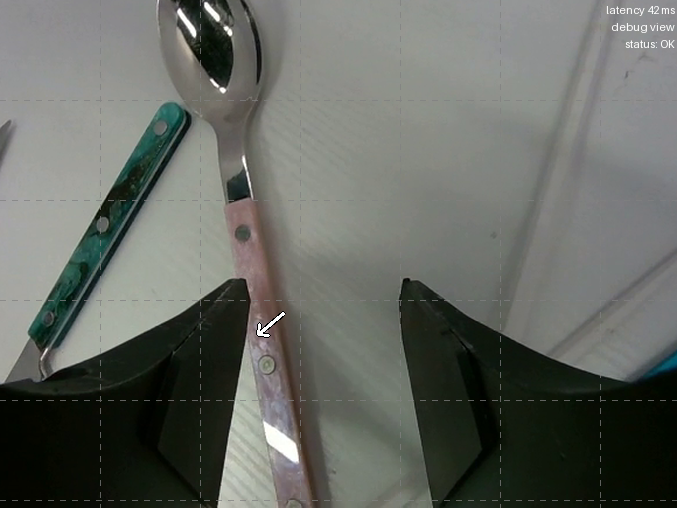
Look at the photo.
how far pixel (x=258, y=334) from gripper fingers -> 30 millimeters away.
